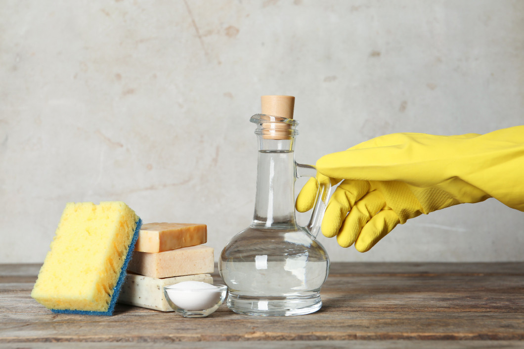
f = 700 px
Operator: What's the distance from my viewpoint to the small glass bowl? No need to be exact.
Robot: 23 inches
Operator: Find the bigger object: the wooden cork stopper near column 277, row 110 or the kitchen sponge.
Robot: the kitchen sponge
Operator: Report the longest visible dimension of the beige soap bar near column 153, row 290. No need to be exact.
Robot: 3 inches
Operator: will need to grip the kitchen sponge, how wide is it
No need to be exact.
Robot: 3 inches
